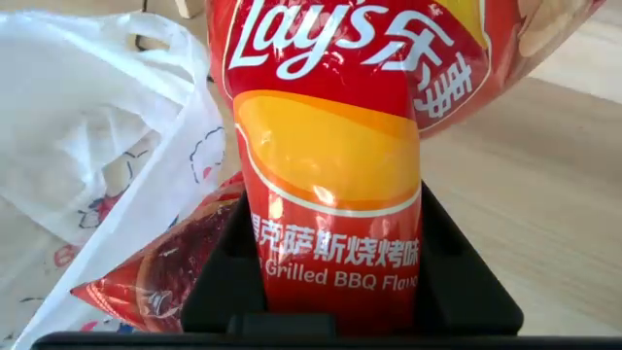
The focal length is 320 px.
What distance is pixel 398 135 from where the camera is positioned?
64 mm

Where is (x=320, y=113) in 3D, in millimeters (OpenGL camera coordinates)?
(2, 12, -63)

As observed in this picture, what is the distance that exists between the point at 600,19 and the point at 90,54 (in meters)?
0.50

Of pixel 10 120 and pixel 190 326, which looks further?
pixel 10 120

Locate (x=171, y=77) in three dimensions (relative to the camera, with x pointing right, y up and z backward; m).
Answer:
(-0.121, 0.084, -0.268)

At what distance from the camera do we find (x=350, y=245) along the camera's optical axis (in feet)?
0.22

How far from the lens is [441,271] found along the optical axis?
73mm

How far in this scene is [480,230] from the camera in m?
0.28

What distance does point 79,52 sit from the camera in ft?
0.89

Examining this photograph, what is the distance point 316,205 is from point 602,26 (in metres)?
0.43

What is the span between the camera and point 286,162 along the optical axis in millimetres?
65

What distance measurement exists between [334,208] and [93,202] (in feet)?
0.95

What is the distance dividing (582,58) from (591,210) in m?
0.18

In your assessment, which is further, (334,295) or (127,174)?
(127,174)

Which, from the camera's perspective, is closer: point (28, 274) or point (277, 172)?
point (277, 172)

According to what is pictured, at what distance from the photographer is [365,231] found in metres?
0.07

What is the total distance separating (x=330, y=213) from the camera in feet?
0.21

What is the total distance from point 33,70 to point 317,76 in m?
0.33

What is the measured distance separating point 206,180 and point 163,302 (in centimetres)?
18.3

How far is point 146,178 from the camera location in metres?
0.23

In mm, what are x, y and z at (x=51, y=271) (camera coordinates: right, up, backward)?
(-206, -77, -245)
